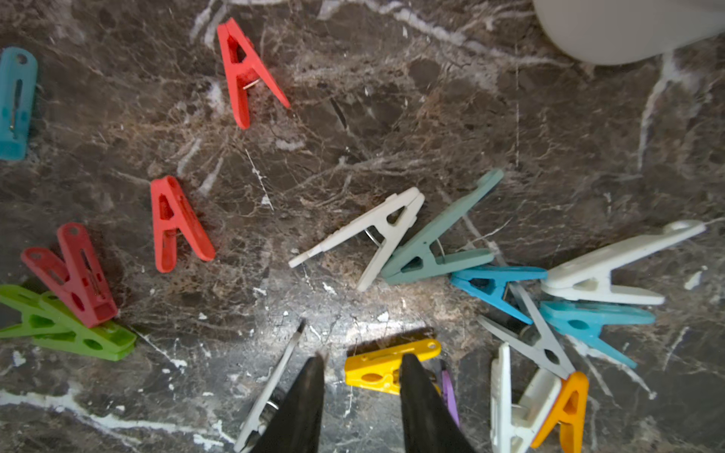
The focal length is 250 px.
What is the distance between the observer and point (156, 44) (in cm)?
13.8

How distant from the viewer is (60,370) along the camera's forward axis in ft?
0.538

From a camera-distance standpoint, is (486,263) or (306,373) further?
(486,263)

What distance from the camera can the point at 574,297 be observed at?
137 mm

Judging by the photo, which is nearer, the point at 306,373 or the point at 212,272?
the point at 306,373

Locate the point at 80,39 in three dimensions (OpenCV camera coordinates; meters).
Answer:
(-0.154, -0.095, 0.139)

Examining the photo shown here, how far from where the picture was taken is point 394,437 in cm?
16.2

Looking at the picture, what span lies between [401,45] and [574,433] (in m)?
0.225

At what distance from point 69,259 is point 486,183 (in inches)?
9.04

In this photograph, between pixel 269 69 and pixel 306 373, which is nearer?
pixel 306 373

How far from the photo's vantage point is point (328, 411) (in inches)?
6.33

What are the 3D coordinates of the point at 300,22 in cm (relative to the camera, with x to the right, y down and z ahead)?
(-3.2, -10.0, 13.4)

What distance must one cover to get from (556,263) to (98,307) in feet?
0.875

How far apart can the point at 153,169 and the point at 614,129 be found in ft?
0.837

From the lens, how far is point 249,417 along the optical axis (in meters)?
0.149

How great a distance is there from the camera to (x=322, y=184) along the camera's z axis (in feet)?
0.472

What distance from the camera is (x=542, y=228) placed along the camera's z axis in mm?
143

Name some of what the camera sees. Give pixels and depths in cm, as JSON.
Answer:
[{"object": "yellow clothespin", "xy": [377, 366], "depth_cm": 14.2}]
